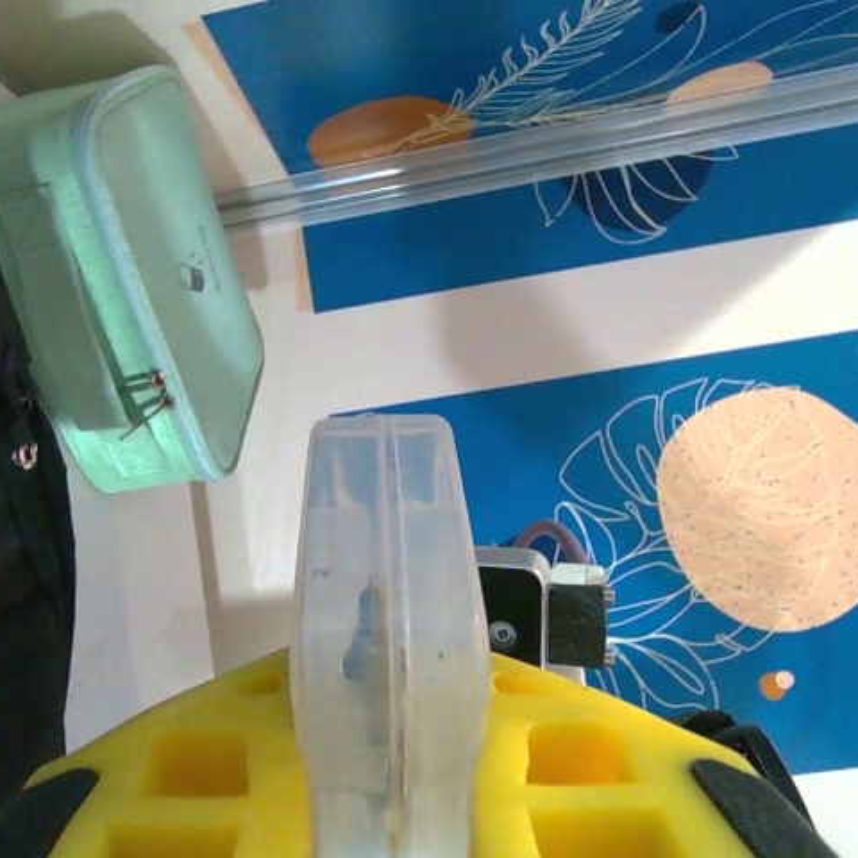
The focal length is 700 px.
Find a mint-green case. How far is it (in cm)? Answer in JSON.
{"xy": [88, 177], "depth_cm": 36.2}
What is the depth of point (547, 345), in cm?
72.6
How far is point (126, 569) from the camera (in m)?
0.511
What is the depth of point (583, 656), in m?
0.201
